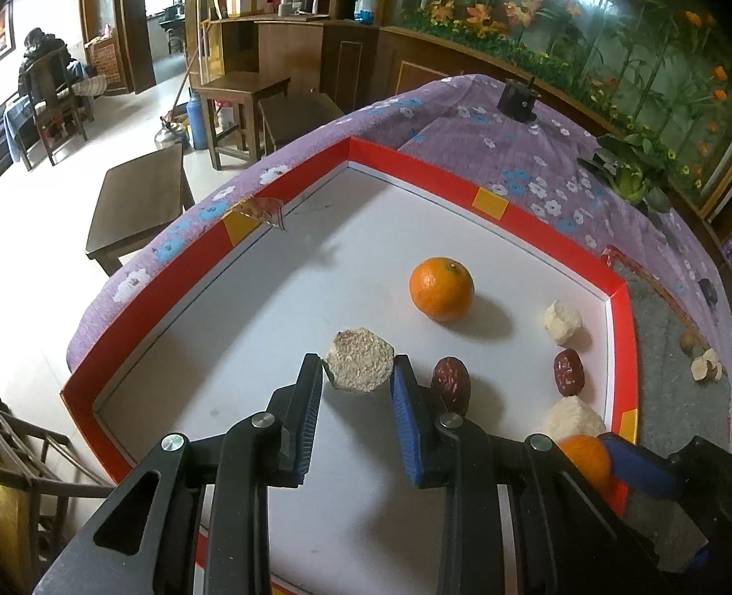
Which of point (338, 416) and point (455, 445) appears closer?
point (455, 445)

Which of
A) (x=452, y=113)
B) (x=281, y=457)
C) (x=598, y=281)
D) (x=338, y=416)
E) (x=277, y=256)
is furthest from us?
(x=452, y=113)

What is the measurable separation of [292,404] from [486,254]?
16.7 cm

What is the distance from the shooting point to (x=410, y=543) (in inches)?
3.70

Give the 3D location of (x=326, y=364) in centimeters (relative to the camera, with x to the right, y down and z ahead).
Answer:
(-1.5, 2.6, 11.5)

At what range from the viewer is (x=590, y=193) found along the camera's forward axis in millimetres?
313

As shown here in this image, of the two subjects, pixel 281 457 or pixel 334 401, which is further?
pixel 334 401

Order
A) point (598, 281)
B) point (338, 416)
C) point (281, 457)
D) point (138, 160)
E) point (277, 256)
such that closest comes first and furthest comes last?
1. point (281, 457)
2. point (338, 416)
3. point (277, 256)
4. point (598, 281)
5. point (138, 160)

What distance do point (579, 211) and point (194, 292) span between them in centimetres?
37.7

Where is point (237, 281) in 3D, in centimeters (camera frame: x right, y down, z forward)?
(-7.0, -0.8, 15.4)

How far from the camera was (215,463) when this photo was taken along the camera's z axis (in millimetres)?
64

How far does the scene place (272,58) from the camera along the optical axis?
112.0 centimetres

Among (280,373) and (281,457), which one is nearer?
(281,457)

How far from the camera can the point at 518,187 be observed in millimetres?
274

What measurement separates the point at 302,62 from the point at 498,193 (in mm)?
1379

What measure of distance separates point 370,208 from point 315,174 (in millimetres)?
47

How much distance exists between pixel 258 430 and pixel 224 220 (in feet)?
0.382

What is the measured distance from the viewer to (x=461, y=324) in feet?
0.524

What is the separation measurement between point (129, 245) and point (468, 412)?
2.281ft

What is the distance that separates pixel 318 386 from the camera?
4.13 inches

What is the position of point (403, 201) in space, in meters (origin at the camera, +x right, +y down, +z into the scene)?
(0.029, -0.071, 0.217)

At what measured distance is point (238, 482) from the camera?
5.4 cm

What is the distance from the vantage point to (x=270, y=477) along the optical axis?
0.065m
